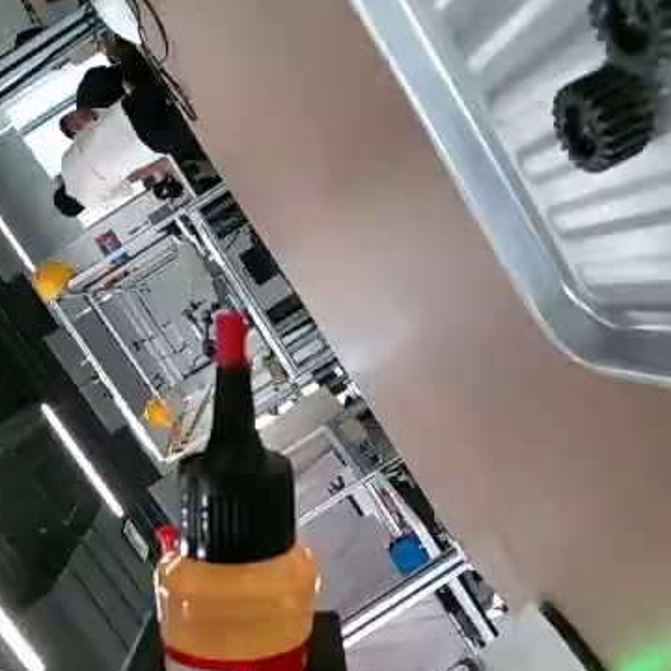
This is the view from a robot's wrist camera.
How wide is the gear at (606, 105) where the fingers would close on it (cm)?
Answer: 2.2
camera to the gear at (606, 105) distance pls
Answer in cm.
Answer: 15.5
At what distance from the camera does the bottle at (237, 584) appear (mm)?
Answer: 122
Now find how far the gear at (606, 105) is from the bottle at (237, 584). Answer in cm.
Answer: 12.7
